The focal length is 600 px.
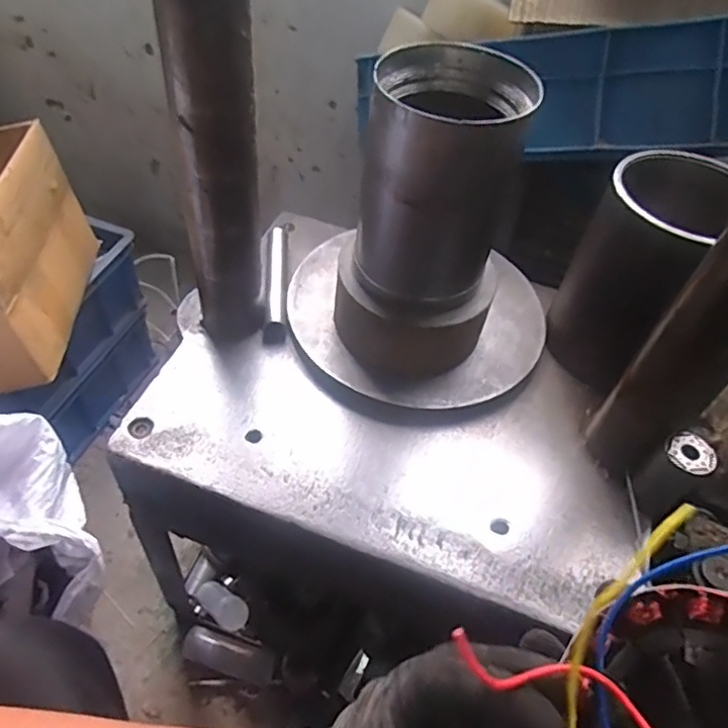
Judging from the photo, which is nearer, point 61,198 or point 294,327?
point 294,327

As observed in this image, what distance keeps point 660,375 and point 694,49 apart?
0.34 meters

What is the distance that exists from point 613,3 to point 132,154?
1.09 m

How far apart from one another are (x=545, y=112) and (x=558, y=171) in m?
0.12

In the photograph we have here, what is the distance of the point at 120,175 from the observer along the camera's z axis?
1387 millimetres

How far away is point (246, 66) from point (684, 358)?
0.38 m

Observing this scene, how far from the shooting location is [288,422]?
21.58 inches

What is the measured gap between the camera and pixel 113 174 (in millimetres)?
1374

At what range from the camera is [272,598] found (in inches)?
30.04

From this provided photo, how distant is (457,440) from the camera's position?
55.1 cm

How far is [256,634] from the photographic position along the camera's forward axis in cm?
79.7

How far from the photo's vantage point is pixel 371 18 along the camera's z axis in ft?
3.23

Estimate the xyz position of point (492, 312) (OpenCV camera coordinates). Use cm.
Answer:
(13.4, -5.3, 63.8)

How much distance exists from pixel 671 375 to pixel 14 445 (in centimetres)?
55.1

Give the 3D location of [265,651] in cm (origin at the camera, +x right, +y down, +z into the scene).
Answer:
(-13.2, 38.3, 78.7)

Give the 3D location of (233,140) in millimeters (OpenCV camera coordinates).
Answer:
(-101, -171, 456)

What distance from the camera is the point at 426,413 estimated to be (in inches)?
22.17

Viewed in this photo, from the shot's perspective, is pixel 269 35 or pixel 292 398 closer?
pixel 292 398

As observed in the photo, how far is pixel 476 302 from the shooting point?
1.778 ft

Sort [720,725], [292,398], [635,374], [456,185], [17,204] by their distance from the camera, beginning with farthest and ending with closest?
[17,204], [292,398], [635,374], [456,185], [720,725]

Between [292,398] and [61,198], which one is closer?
[292,398]

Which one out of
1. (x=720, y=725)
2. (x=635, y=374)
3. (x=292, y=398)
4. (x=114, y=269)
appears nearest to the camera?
(x=720, y=725)

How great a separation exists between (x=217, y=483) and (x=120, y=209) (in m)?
1.17
